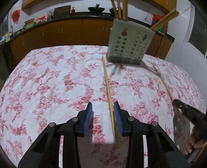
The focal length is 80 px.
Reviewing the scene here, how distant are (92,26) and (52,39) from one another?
80.5 centimetres

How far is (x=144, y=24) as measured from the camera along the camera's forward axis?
136.1cm

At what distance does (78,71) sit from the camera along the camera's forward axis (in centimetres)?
21.4

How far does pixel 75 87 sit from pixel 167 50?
2.106 meters

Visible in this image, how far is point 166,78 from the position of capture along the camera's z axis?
10.51 inches

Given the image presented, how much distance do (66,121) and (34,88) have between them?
128 mm

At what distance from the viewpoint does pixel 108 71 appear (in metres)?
0.232

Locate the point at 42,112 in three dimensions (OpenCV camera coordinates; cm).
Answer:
(-12.7, 5.9, 12.3)

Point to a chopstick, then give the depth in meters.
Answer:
(108, 88), 0.182 meters

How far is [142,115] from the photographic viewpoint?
150 mm

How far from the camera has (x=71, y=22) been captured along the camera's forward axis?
943 mm

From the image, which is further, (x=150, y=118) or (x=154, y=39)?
(x=154, y=39)

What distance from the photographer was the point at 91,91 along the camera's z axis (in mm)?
177

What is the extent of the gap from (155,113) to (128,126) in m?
0.135

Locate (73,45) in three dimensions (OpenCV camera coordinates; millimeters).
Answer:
(-139, -178, 325)

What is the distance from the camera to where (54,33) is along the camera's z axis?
1026mm

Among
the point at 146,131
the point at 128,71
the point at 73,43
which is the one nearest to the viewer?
the point at 146,131

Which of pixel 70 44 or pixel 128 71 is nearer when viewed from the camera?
pixel 128 71
